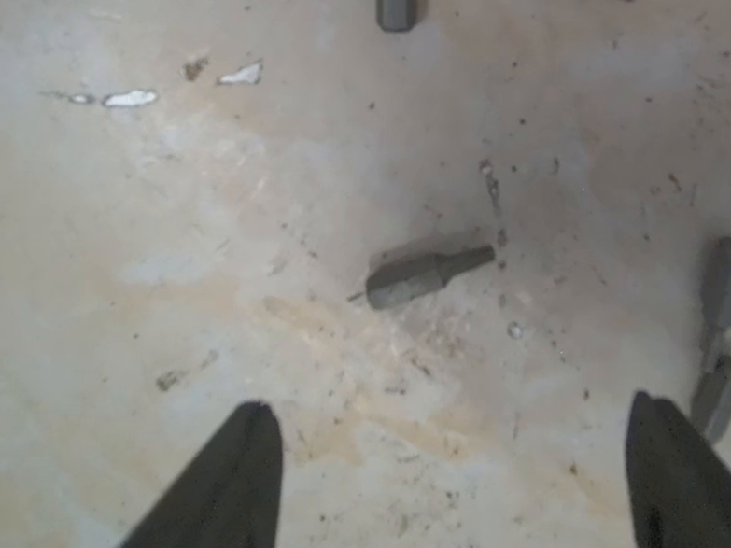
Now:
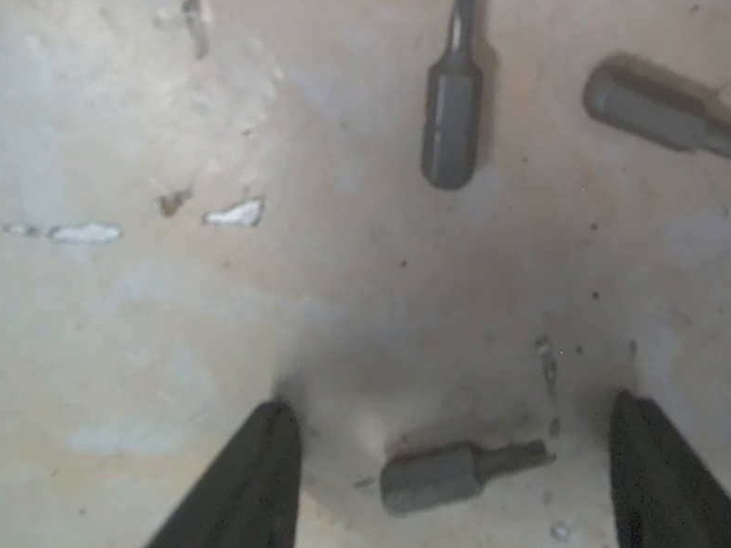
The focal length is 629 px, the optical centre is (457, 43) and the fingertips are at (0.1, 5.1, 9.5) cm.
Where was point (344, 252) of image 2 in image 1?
[326, 100]
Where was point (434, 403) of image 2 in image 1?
[404, 222]
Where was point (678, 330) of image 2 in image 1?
[589, 147]
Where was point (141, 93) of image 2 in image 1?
out of view
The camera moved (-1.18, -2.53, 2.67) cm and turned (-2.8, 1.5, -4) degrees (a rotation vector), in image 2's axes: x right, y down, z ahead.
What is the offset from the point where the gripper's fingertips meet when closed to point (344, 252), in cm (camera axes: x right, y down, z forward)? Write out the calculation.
In image 1: (326, 100)
Lens distortion: small
Corrected for the turn = (326, 100) rotated by (2.8, -1.5, 4) degrees = (307, 60)
Disparity in y = 60 − 252 = -192 px
Pixels from centre = 60 − 43 = 17 px
Depth = (focal length × move down − pixels from centre × move ahead) / disparity = (629 × (-2.53) − 17 × 2.67) / (-192) = (-1591.37 − 45.39) / (-192) = -1636.76 / (-192) = 8.5 cm
Right of the camera ≈ -1.5 cm
Down from the camera ≈ 2.6 cm
From the fingertips = (right, down, depth) − fingertips = (-1.5, 2.6, 8.5) − (0.1, 5.1, 9.5) = (-1.6, -2.5, -1.0) cm
Would the fingertips close on that exact spot? no
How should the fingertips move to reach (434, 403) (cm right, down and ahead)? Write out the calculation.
In image 1: (404, 222)
Lens distortion: small
Corrected for the turn = (404, 222) rotated by (2.8, -1.5, 4) degrees = (377, 185)
Disparity in y = 185 − 403 = -218 px
Pixels from centre = 185 − 43 = 142 px
Depth = (focal length × move down − pixels from centre × move ahead) / disparity = (629 × (-2.53) − 142 × 2.67) / (-218) = (-1591.37 − 379.14) / (-218) = -1970.51 / (-218) = 9.0 cm
Right of the camera ≈ -0.3 cm
Down from the camera ≈ 4.8 cm
From the fingertips = (right, down, depth) − fingertips = (-0.3, 4.8, 9.0) − (0.1, 5.1, 9.5) = (-0.4, -0.3, -0.5) cm
Would the fingertips close on that exact spot? yes
